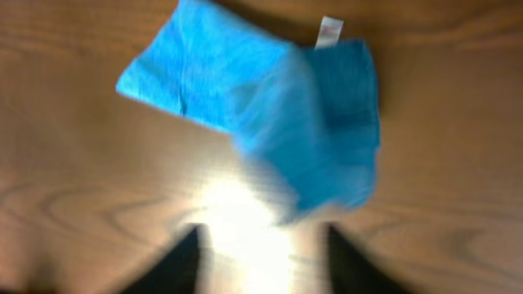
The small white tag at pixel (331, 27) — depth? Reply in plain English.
It's 267 millimeters away.

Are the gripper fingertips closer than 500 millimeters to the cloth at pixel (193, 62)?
Yes.

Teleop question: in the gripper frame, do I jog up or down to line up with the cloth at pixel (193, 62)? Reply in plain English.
You'd move up.

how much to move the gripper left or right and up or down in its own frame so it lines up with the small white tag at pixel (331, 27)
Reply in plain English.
Move 71 millimeters right and 69 millimeters up.

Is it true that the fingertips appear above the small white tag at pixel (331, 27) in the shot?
No.

